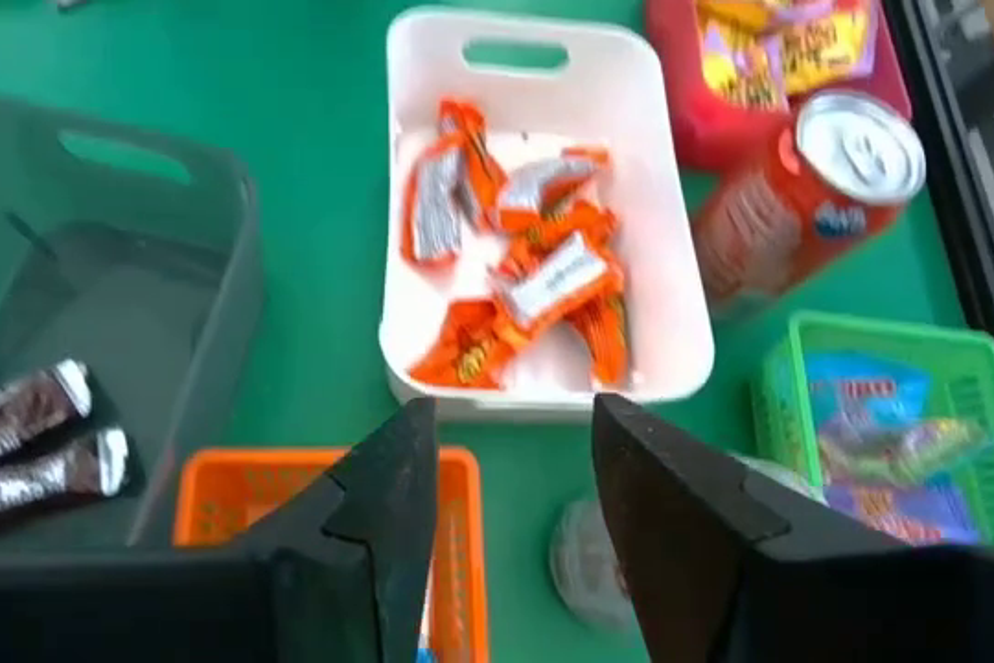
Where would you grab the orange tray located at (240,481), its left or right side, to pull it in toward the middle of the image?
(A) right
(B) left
(A) right
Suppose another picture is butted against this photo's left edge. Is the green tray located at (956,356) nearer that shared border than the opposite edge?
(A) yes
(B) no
(B) no
